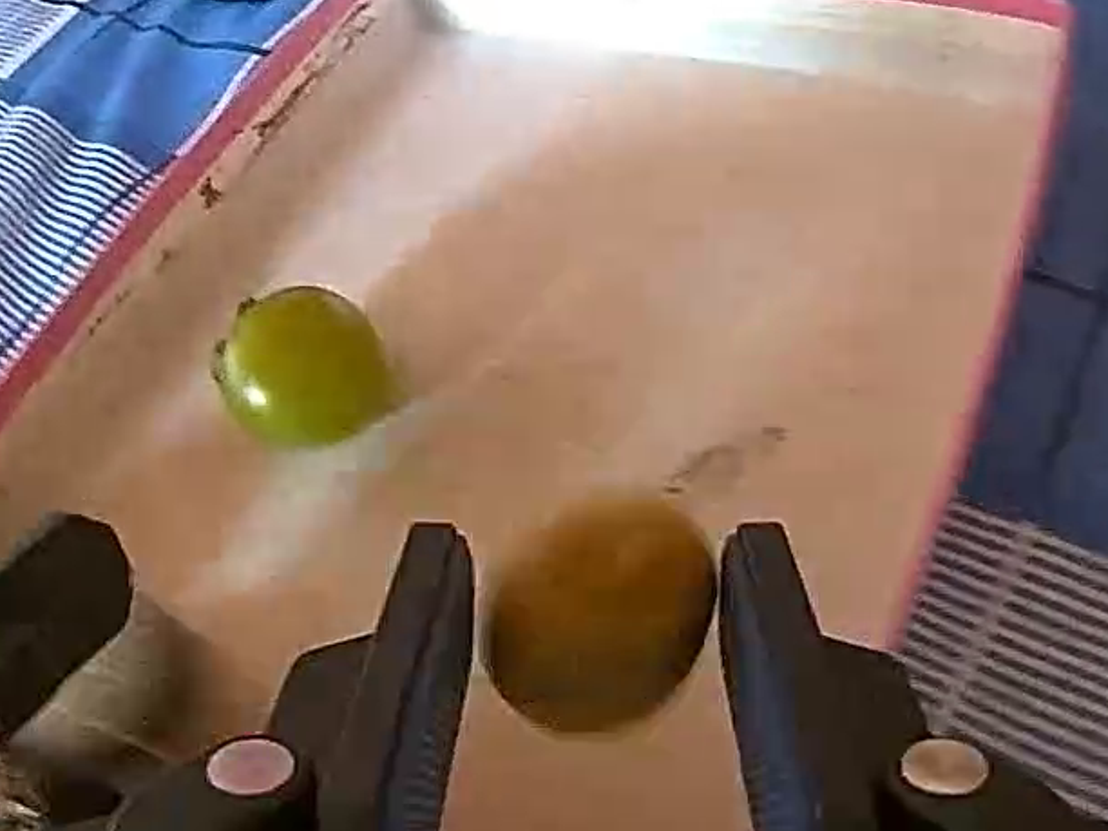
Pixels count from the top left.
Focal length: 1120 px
If the blurred yellow-green fruit at pixel 601,611 is ranked as more distant from the camera than the green tomato at pixel 308,366, is that ranking wrong or correct?
a. wrong b. correct
-> a
Spin the picture a full turn in its own plane. Which side of the green tomato at pixel 308,366 is the blurred yellow-green fruit at pixel 601,611 on then, left or right?
a. right b. left
-> a
Which edge should a side-to-side scan start from, right or left, if the green tomato at pixel 308,366 is meant to come after the blurred yellow-green fruit at pixel 601,611?
a. right b. left
-> a
Which of the green tomato at pixel 308,366 or the blurred yellow-green fruit at pixel 601,611 leaves more empty space between itself and the top of the image?
a. the blurred yellow-green fruit b. the green tomato
-> a
